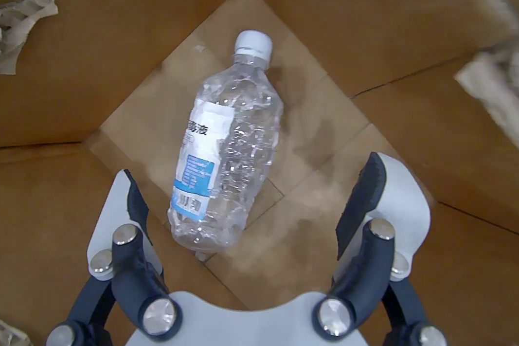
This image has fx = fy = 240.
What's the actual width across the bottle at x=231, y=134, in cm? 7.6 centimeters
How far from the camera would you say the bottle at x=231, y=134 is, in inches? 7.4 inches
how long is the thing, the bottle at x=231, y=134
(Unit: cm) 18.5 centimeters
